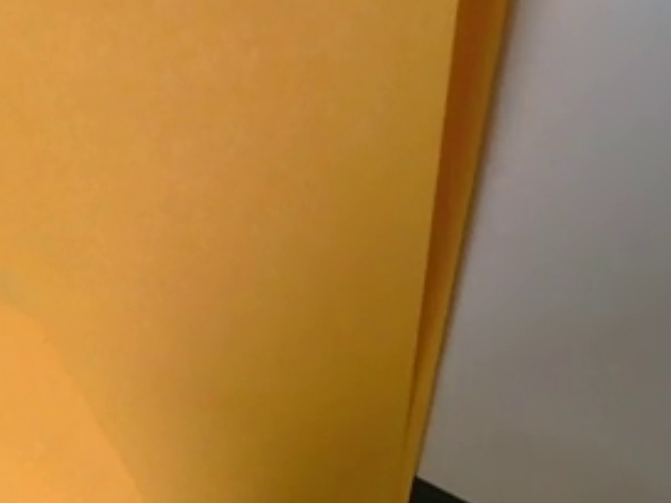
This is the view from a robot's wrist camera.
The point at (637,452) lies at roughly 7cm from the camera.
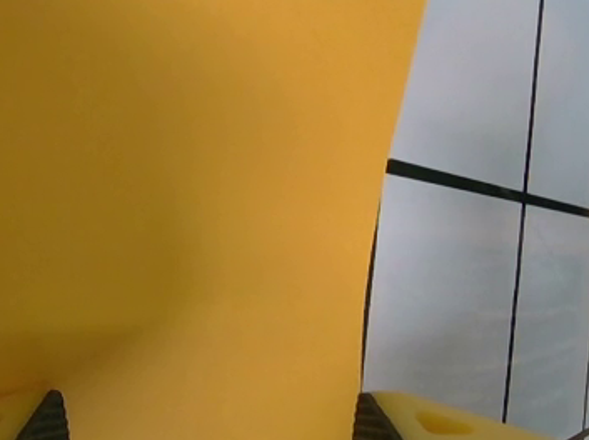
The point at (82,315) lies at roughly 10cm from the camera.
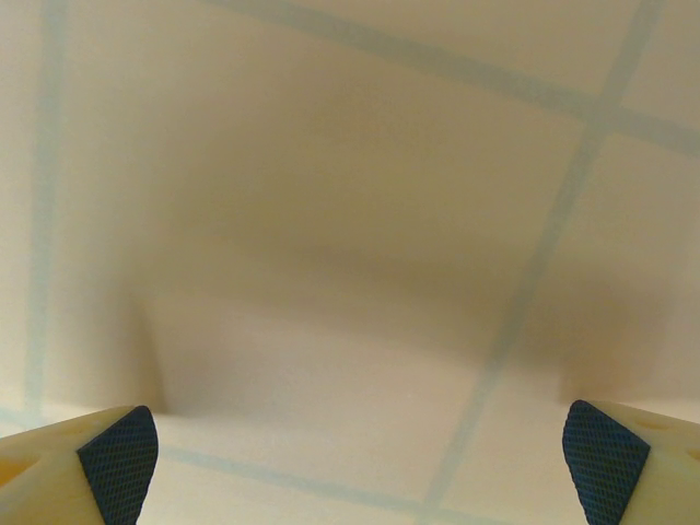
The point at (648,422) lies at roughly 8cm from the camera.
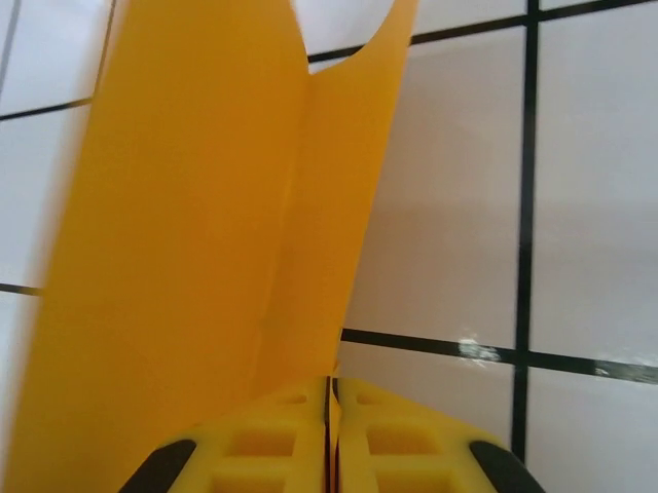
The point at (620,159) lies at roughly 11cm from the camera.
